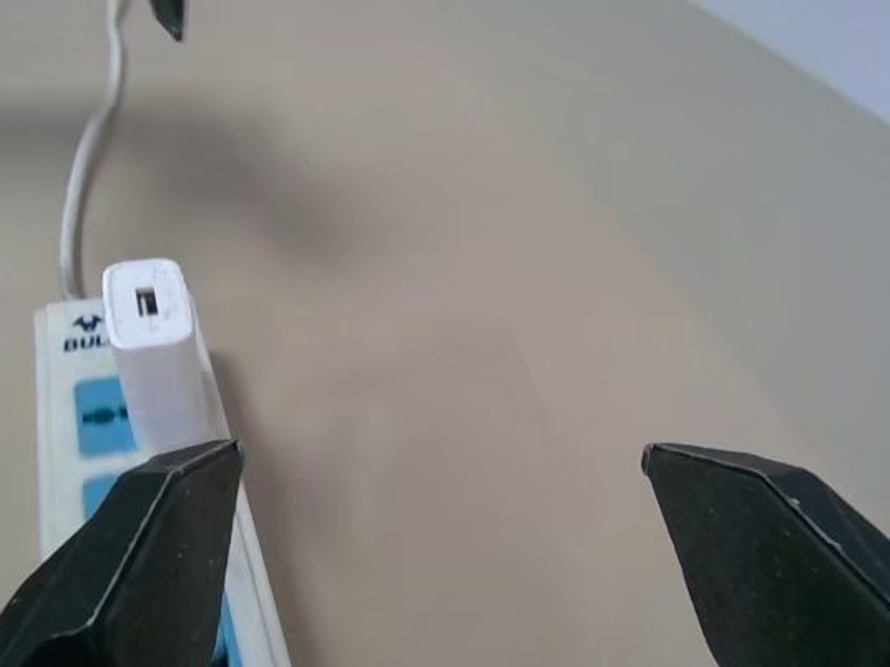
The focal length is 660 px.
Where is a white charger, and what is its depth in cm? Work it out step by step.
Location: (148, 314)
Edge pixels: (116, 362), (196, 345)
Span in the image = √((196 − 116)² + (362 − 345)²) = 82 px
Actual span ≈ 2.3 cm
Distance = focal length × actual span / span in the image = 660 × 2.3 / 82 = 18.5 cm
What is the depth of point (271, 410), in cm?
26.3
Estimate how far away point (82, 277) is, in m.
0.298
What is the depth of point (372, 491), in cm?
24.7
